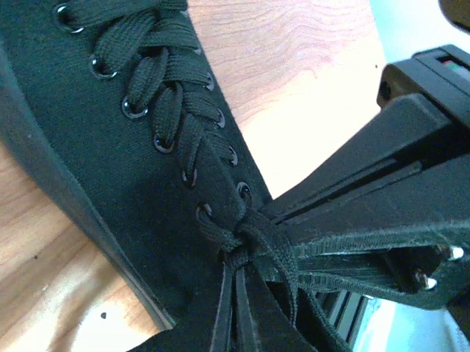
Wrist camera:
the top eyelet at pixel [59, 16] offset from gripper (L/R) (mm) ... 55 to the left
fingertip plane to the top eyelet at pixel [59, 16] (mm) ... 30
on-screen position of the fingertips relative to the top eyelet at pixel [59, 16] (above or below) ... below
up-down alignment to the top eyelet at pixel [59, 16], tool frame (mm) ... 80 up
